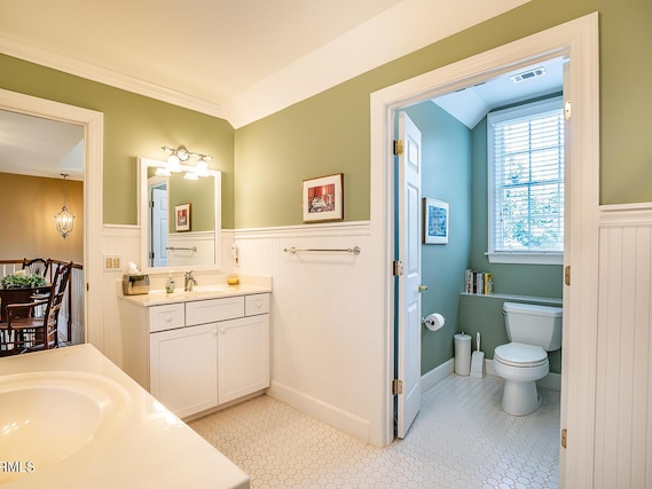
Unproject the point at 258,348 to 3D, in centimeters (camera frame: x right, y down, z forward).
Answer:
(-54, 83, 274)

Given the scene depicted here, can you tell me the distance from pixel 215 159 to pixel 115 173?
853 mm

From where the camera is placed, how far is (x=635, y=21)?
139 cm

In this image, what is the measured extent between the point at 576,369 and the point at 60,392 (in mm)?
1983

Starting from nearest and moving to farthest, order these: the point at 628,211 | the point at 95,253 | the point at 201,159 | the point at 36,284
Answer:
1. the point at 628,211
2. the point at 95,253
3. the point at 201,159
4. the point at 36,284

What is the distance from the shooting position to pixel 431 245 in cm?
309

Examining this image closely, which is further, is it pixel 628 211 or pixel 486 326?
pixel 486 326

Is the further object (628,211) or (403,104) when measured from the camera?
(403,104)

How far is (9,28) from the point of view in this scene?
191 cm

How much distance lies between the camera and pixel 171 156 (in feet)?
8.88

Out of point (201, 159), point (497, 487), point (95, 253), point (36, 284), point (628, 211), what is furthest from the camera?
point (36, 284)

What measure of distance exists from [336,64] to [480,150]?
207 cm

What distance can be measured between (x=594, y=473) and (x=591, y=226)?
1.02 metres

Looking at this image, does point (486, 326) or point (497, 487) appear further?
point (486, 326)

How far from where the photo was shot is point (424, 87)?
1.95 metres

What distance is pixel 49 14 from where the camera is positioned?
182cm

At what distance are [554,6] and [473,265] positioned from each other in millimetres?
2529

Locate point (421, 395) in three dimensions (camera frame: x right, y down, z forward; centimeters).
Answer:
(75, 121, 281)

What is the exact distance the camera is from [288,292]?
2718 millimetres

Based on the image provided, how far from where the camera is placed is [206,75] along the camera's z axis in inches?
100

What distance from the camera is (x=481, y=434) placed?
2.33 meters

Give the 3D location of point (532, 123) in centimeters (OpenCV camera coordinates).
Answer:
(192, -114, 335)

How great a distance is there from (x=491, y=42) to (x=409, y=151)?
744mm
